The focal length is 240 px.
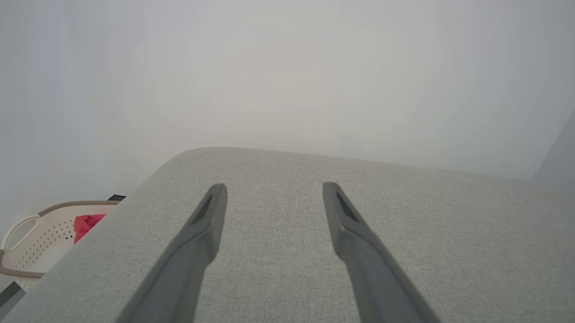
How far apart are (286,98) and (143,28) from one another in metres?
0.396

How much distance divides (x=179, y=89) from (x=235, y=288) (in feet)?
1.887

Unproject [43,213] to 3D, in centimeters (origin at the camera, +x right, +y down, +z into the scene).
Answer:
(-63.2, 13.5, 58.9)

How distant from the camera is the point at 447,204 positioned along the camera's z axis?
334 millimetres

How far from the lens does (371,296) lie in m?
0.063

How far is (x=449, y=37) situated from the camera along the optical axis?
54.1cm

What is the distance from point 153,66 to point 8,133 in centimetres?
36.0

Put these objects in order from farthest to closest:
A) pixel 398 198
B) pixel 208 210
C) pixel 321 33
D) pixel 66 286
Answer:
1. pixel 321 33
2. pixel 398 198
3. pixel 66 286
4. pixel 208 210

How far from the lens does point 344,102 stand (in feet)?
2.081

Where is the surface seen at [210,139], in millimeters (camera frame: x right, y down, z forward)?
(-229, -64, 718)

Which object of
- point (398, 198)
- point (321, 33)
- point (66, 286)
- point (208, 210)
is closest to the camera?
point (208, 210)

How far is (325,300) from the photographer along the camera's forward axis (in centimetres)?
22.9

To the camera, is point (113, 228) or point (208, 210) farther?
point (113, 228)

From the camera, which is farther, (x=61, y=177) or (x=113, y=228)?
(x=61, y=177)

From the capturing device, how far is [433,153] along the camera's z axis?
0.696 m

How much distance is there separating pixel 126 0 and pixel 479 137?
3.175ft

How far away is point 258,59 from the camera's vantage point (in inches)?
23.27

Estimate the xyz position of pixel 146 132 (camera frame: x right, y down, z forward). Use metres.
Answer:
(-0.433, -0.090, 0.724)

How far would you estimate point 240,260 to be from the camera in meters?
0.258

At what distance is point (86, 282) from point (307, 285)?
22.2cm

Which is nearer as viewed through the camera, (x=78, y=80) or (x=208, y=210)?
(x=208, y=210)

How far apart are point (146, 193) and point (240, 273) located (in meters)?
0.216

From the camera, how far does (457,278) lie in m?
0.246
